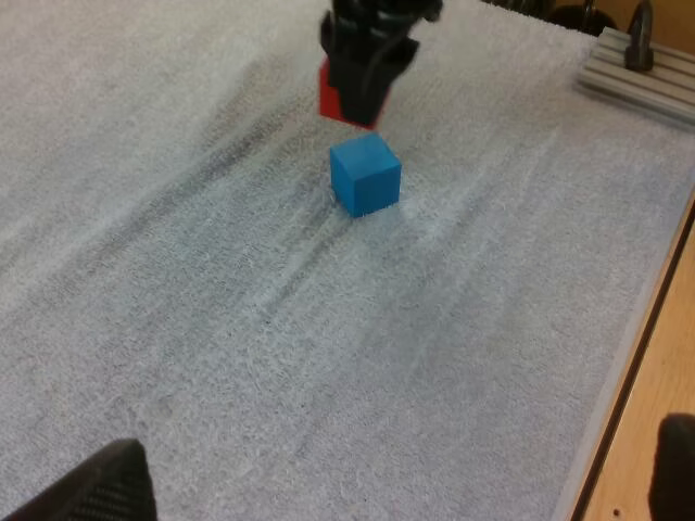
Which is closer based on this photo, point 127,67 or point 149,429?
point 149,429

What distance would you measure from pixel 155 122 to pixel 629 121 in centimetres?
36.7

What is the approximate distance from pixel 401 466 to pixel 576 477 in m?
0.093

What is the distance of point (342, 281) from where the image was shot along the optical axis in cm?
41.8

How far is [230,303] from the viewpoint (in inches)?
15.80

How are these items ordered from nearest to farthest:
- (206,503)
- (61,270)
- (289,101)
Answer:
(206,503), (61,270), (289,101)

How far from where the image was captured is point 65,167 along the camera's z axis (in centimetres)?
45.6

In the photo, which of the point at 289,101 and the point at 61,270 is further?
the point at 289,101

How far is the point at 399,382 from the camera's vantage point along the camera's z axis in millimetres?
376

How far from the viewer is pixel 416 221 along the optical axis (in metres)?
0.452

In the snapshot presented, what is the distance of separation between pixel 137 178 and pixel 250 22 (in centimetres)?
20.7

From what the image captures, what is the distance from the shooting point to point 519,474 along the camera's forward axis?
0.348 meters

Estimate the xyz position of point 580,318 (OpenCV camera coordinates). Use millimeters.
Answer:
(136, 29, 412)

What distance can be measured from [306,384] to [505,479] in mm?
117

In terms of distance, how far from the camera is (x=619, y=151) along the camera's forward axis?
0.508m

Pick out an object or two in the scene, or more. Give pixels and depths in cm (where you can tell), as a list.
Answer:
- blue cube (365,174): 43.7 cm
- red cube (331,93)

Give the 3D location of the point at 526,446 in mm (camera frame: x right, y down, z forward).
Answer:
(89, 94, 358)

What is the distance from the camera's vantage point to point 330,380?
0.375 metres
